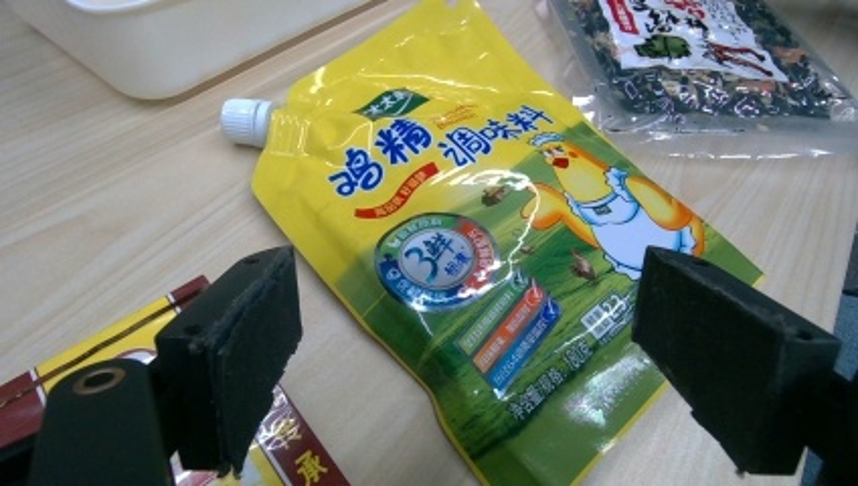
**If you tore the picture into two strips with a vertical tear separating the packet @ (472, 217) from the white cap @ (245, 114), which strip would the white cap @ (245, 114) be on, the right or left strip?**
left

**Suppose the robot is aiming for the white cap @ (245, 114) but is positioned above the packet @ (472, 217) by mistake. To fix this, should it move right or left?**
left

